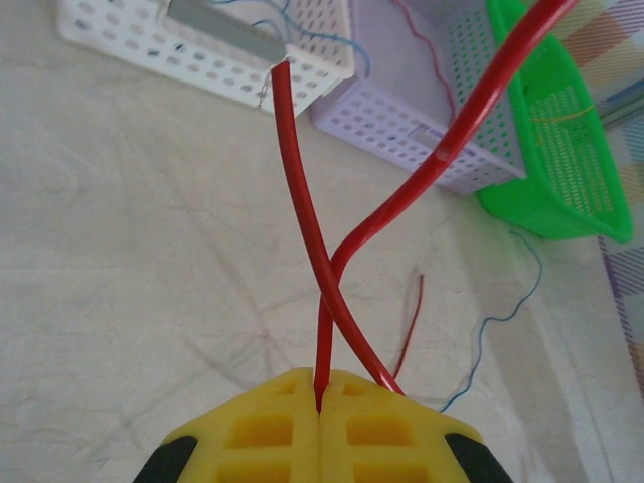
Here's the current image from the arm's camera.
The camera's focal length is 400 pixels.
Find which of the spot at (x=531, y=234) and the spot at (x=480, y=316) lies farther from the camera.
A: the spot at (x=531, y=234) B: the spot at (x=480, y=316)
A
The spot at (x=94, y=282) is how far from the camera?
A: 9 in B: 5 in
A
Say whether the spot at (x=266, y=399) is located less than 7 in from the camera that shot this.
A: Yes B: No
A
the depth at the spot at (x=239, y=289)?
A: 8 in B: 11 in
B
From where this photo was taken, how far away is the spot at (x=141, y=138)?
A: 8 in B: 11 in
B
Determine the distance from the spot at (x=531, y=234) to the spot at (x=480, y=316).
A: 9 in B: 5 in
A
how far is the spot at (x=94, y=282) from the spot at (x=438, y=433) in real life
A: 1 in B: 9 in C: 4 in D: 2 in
B
